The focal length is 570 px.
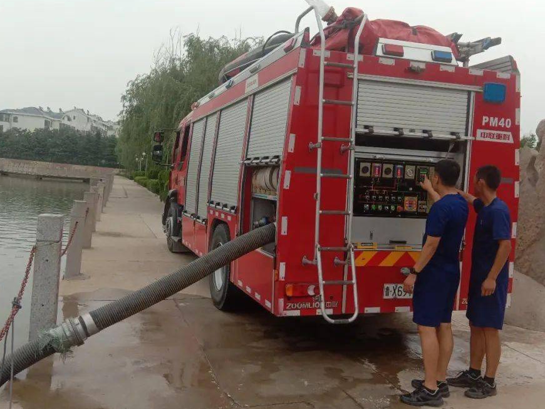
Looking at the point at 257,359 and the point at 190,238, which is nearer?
the point at 257,359

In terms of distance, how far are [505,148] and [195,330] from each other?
12.3 ft

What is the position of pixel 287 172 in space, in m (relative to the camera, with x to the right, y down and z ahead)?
(0.13, -0.28, 4.93)

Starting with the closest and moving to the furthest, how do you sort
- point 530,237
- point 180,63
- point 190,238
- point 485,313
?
point 485,313, point 530,237, point 190,238, point 180,63

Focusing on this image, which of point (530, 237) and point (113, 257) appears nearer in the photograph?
point (530, 237)

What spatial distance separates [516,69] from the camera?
5.55 m

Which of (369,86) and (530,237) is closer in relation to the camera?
(369,86)

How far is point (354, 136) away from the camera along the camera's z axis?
509cm

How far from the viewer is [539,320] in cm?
715

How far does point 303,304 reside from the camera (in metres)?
5.06

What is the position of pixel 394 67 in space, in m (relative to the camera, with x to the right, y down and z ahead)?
(1.10, -1.23, 5.17)

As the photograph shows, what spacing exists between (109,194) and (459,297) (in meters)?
24.1

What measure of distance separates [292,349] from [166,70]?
18.5 metres

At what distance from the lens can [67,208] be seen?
74.9 feet

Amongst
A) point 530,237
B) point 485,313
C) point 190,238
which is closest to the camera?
point 485,313

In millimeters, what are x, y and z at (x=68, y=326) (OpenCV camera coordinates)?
(-1582, 942, 4436)

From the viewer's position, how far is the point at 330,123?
5.01 meters

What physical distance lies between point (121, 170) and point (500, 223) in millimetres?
74837

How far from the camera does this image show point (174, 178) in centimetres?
1133

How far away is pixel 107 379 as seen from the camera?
475 cm

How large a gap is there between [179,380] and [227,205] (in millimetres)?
2493

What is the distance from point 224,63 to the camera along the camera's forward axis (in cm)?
2095

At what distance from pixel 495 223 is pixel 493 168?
1.55ft
